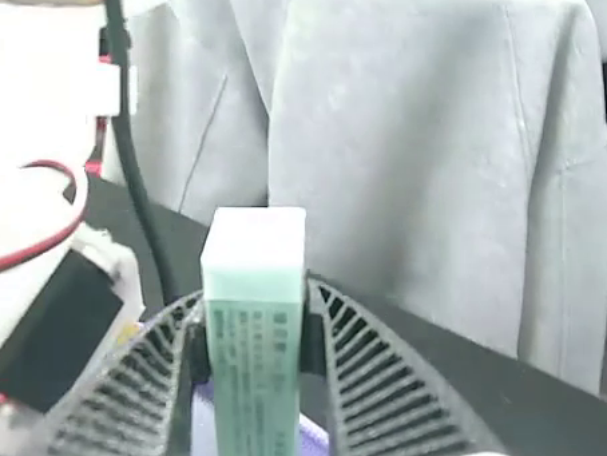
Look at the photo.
<question>Depth of the spot at pixel 520,162 from the viewer in mm?</question>
<answer>516</answer>
<question>Looking at this photo, what's the depth of the spot at pixel 453,277 in mm?</question>
<answer>571</answer>
<question>At what distance from the camera does the spot at pixel 326,98 appear in mm?</question>
<answer>563</answer>
